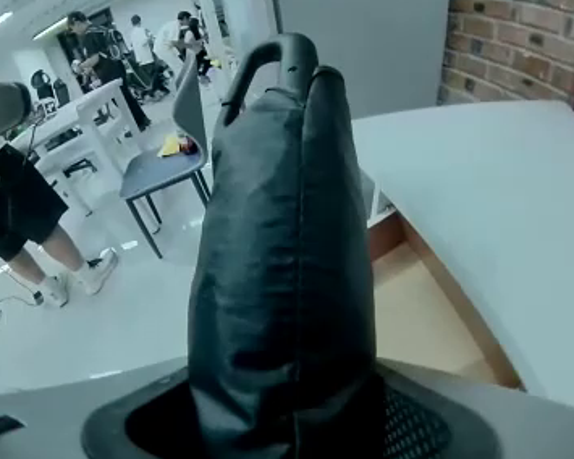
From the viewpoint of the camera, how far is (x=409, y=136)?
0.26 meters

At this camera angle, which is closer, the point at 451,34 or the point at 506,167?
the point at 506,167

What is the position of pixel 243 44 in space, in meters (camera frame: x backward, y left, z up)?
(-0.603, 0.125, 0.529)

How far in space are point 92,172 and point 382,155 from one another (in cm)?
297.1

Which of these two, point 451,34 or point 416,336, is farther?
point 451,34

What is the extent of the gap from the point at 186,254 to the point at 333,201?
1.29m

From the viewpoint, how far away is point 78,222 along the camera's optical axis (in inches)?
64.61

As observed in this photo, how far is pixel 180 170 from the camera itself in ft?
3.15

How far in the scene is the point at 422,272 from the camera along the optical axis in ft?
1.24

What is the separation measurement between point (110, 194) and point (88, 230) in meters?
0.40

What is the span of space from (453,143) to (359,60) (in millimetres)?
427

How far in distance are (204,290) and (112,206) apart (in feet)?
6.91

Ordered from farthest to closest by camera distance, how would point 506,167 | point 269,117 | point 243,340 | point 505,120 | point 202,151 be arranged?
1. point 202,151
2. point 505,120
3. point 506,167
4. point 269,117
5. point 243,340

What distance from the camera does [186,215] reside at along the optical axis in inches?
57.32

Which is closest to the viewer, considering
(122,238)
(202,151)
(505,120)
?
(505,120)

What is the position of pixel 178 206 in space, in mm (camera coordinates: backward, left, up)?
(-1533, 710, 157)

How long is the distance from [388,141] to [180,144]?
102.4 cm

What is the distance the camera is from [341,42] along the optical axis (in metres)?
0.49

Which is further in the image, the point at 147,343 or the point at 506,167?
the point at 147,343

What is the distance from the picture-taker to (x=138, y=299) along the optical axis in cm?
108.8

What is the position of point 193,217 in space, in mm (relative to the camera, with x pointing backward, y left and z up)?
(-1436, 569, 76)

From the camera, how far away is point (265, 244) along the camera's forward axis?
2.99 inches

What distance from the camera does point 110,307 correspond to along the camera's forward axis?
1072 mm
